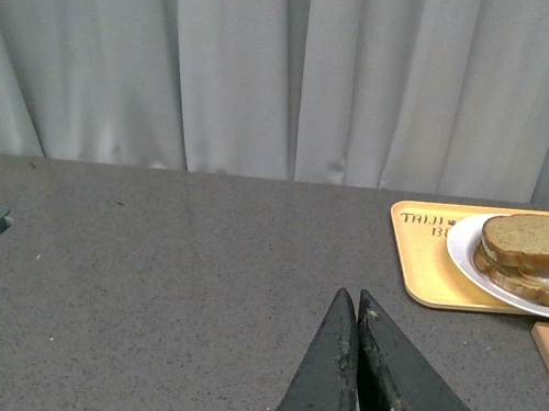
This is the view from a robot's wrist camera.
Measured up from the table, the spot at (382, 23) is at 10.3 inches.
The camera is 13.7 inches above the table.
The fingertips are 10.9 inches off the table.
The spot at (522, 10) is 11.5 inches above the table.
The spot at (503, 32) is 10.4 inches above the table.
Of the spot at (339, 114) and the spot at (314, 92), the spot at (314, 92) is higher.
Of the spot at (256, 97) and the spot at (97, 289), the spot at (256, 97) is higher.
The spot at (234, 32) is 9.3 inches above the table.
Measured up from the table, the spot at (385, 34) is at 9.7 inches.
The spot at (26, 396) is 0.0 inches above the table.
